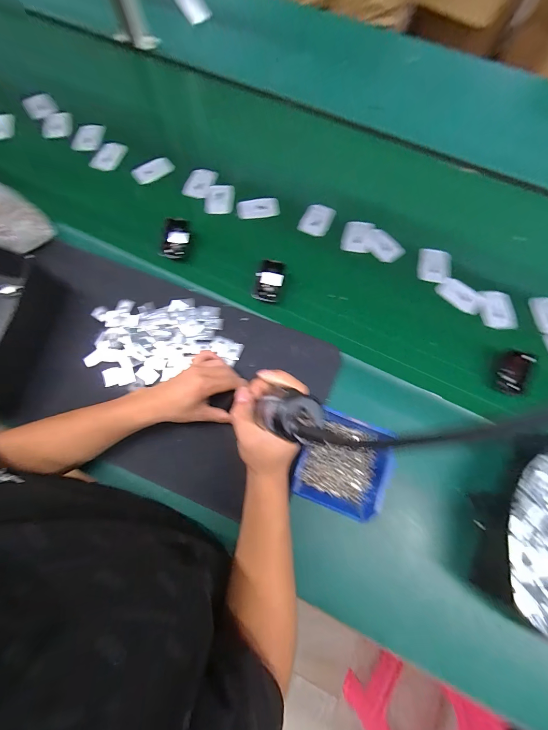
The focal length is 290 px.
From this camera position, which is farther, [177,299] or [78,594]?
[177,299]

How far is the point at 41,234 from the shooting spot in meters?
0.52

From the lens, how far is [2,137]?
2.101 feet

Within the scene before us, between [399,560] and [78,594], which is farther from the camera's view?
[399,560]

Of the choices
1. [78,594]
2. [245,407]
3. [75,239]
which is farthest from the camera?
[75,239]

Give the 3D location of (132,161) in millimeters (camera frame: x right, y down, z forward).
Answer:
(-301, -432, 619)

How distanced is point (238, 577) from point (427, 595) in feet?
0.89

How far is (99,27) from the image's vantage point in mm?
723

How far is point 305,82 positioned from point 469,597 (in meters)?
1.15

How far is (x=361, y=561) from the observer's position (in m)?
0.42

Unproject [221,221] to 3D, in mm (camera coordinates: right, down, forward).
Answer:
(-103, -283, 574)

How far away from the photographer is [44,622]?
163 millimetres

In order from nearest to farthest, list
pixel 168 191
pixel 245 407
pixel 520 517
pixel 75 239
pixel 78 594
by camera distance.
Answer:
pixel 78 594 → pixel 245 407 → pixel 520 517 → pixel 75 239 → pixel 168 191

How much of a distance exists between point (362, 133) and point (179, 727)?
939 millimetres

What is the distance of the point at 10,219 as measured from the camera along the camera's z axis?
50.2 centimetres

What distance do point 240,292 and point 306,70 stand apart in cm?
69.5

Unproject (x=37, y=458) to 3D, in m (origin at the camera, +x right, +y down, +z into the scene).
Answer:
(-0.301, 0.120, 0.370)

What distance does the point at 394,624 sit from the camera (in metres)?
0.38

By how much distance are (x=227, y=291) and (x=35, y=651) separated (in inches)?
18.51

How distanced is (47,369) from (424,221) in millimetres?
867

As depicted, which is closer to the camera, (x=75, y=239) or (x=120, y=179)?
(x=75, y=239)

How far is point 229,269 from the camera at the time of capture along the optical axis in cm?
54.9

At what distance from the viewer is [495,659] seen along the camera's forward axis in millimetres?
363
